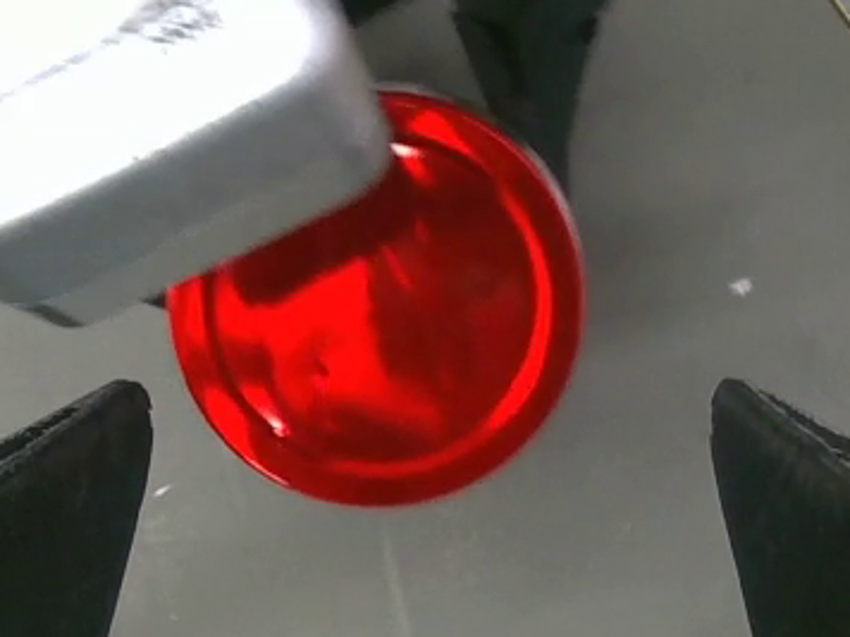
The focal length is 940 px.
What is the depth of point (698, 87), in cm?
27.0
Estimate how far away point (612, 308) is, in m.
0.272
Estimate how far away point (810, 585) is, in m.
0.110
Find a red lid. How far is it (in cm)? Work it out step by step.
Location: (376, 356)
Opposite edges: (246, 460), (550, 180)
Span in the image = sqrt((550 - 246)^2 + (460 - 180)^2) = 413 px
Actual span: about 6.3 cm
Distance from the camera = focal length * actual span / span in the image = 940 * 6.3 / 413 = 14.3 cm
